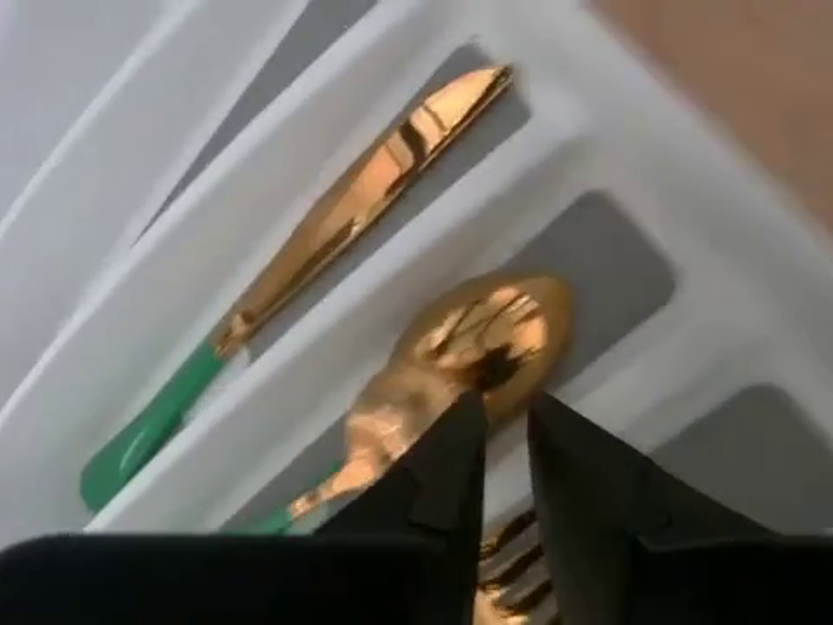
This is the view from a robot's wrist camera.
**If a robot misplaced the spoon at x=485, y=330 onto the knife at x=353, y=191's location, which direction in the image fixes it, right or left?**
Right

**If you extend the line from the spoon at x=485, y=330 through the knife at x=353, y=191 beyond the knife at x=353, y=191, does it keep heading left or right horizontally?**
Left

